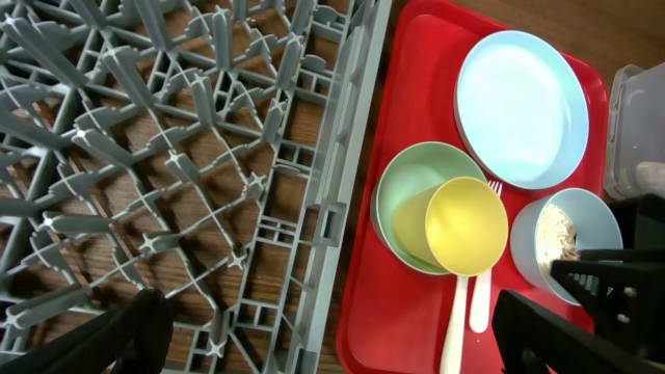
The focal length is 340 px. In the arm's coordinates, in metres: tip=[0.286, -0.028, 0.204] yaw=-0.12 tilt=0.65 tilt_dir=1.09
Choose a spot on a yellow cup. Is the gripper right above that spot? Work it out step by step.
Yellow cup: pixel (451, 219)
Going straight down, the gripper lands at: (268, 258)
Gap right in the picture ~ 0.167 m
Gap up in the picture ~ 0.036 m
Picture right, in the arm's axes = (cos(yaw), sin(yaw)) = (cos(-0.12), sin(-0.12)) = (0.993, -0.120)
Picture up, in the arm's axes = (-sin(yaw), cos(yaw)) = (0.120, 0.993)
Move = gap right * picture right + gap up * picture up = 0.167 * (0.993, -0.120) + 0.036 * (0.120, 0.993) = (0.170, 0.016) m
Target = tip + move = (0.286, -0.028) + (0.170, 0.016) = (0.456, -0.012) m
Distance to move = sqrt(0.170**2 + 0.016**2) = 0.171 m
Lined up (within 0.02 m)? 0.171 >= 0.02, so no
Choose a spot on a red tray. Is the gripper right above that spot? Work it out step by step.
Red tray: pixel (398, 300)
Going straight down, the gripper lands at: (268, 258)
Gap right in the picture ~ 0.128 m
Gap up in the picture ~ -0.043 m
Picture right, in the arm's axes = (cos(yaw), sin(yaw)) = (cos(-0.12), sin(-0.12)) = (0.993, -0.120)
Picture up, in the arm's axes = (-sin(yaw), cos(yaw)) = (0.120, 0.993)
Move = gap right * picture right + gap up * picture up = 0.128 * (0.993, -0.120) + (-0.043) * (0.120, 0.993) = (0.122, -0.058) m
Target = tip + move = (0.286, -0.028) + (0.122, -0.058) = (0.408, -0.086) m
Distance to move = sqrt(0.122**2 + (-0.058)**2) = 0.135 m
Lined up (within 0.02 m)? 0.135 >= 0.02, so no
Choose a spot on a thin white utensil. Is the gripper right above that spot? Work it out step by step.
Thin white utensil: pixel (479, 315)
Going straight down, the gripper lands at: (268, 258)
Gap right in the picture ~ 0.217 m
Gap up in the picture ~ -0.059 m
Picture right, in the arm's axes = (cos(yaw), sin(yaw)) = (cos(-0.12), sin(-0.12)) = (0.993, -0.120)
Picture up, in the arm's axes = (-sin(yaw), cos(yaw)) = (0.120, 0.993)
Move = gap right * picture right + gap up * picture up = 0.217 * (0.993, -0.120) + (-0.059) * (0.120, 0.993) = (0.208, -0.085) m
Target = tip + move = (0.286, -0.028) + (0.208, -0.085) = (0.494, -0.113) m
Distance to move = sqrt(0.208**2 + (-0.085)**2) = 0.225 m
Lined up (within 0.02 m)? 0.225 >= 0.02, so no
